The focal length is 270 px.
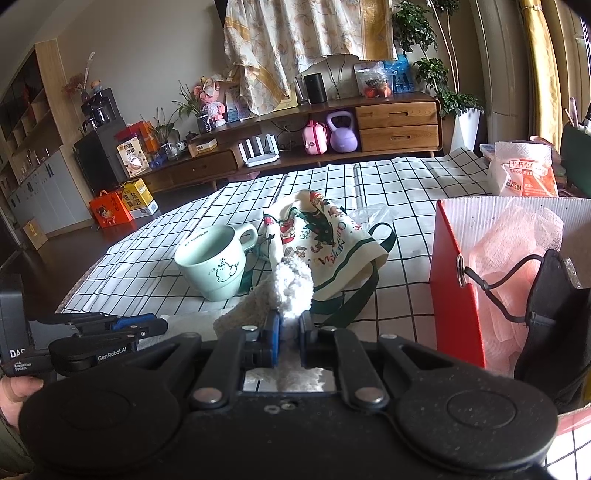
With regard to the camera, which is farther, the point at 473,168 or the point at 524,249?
the point at 473,168

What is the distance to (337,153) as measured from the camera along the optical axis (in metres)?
1.677

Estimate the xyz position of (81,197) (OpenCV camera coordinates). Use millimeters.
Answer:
(-2297, -593, 2334)

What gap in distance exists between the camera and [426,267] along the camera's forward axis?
316 millimetres

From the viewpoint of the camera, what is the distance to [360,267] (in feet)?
0.936

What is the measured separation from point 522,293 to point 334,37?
1.827m

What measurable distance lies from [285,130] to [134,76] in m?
1.499

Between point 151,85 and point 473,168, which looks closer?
point 473,168

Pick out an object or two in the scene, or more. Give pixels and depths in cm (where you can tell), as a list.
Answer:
- pink case [314,137]: 163.1 cm
- wooden sideboard [399,126]: 144.3 cm
- open red paper bag [454,281]: 18.4 cm
- fluffy grey-white cloth [292,284]: 13.3 cm
- orange-and-white packet [525,174]
- purple kettlebell [344,133]: 157.7 cm

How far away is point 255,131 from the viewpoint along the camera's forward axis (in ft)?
5.956

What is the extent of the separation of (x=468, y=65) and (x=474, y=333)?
1942mm

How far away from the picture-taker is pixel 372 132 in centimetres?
151.2

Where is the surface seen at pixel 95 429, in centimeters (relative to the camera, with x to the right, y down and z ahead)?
(-4.3, 3.9, 3.9)

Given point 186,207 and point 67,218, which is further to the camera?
point 67,218

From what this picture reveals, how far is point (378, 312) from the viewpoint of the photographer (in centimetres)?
28.7

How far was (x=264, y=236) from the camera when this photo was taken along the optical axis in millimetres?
391

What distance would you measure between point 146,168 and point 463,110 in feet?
7.973

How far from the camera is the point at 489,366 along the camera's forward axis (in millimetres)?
178
